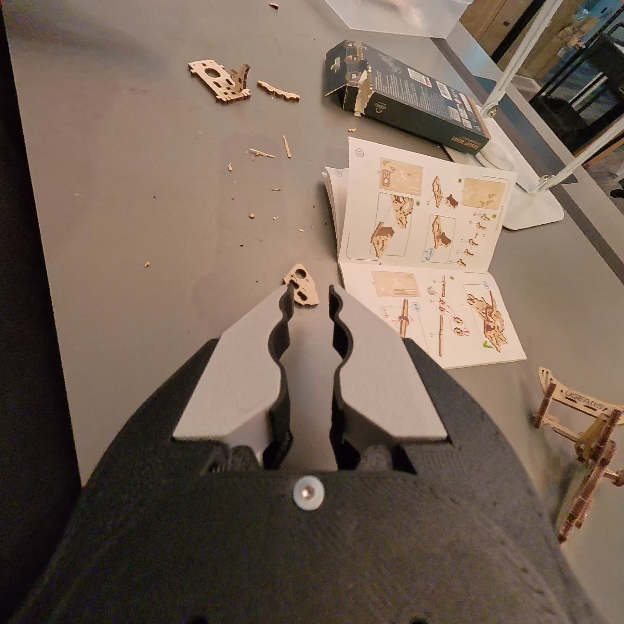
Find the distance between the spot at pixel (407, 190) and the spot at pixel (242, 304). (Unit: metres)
0.154 m
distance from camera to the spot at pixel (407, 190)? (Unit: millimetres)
204 mm
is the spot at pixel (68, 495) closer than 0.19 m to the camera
yes
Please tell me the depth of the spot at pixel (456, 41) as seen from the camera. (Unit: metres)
0.520 m
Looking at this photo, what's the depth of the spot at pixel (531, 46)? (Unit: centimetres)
30.5 cm
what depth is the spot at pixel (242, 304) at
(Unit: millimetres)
164 mm
